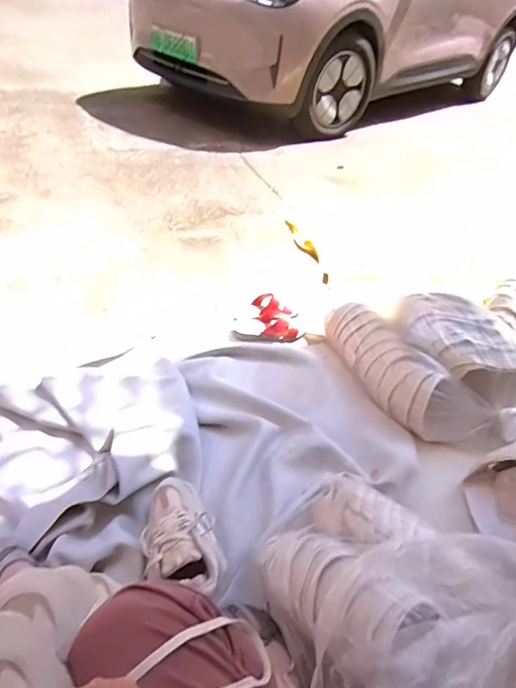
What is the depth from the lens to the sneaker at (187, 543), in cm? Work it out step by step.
Edge pixels: (182, 480), (182, 584)
Actual size across the view ~ 19.1 cm
Size in the image = 584 - 480 = 104 px
Focal length ~ 430 px
Depth = focal length * actual size / size in the image = 430 * 19.1 / 104 = 79.0 cm
